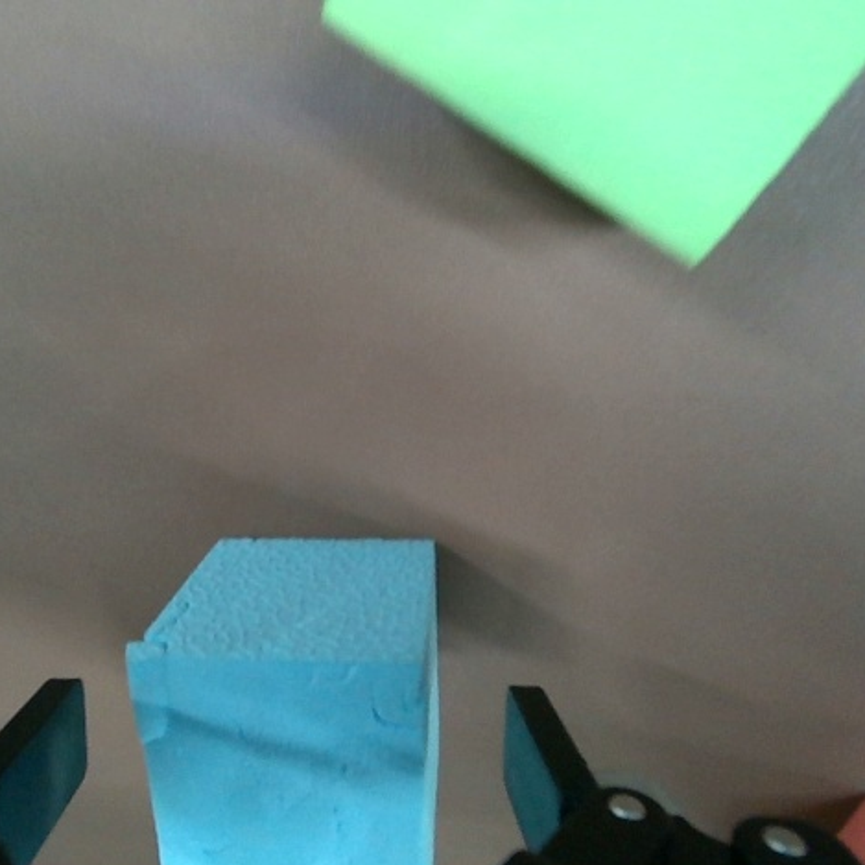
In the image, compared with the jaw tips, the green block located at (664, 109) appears higher.
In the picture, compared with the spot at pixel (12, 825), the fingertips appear higher.
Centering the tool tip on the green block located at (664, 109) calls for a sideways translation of 49 millimetres right.
